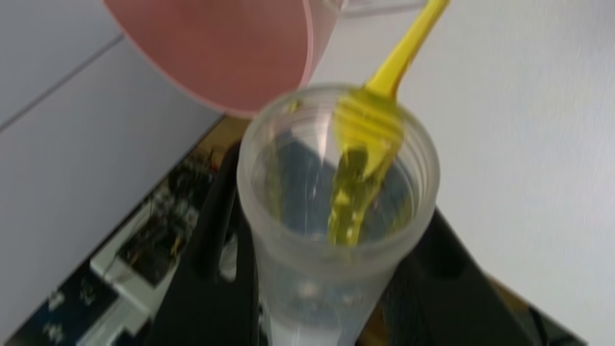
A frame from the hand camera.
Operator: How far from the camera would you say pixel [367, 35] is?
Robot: Roughly 255 mm.
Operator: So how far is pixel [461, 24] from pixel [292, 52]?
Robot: Around 89 mm.
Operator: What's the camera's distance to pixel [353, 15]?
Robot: It's about 250 mm away.
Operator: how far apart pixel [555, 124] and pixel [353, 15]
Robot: It comes to 125 mm.
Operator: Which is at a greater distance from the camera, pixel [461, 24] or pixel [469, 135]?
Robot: Pixel [469, 135], it's more distant.
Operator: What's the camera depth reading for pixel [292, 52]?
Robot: Around 237 mm.
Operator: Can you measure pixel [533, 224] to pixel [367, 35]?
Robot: Approximately 170 mm.
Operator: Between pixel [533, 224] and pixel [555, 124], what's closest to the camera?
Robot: Should be pixel [555, 124].
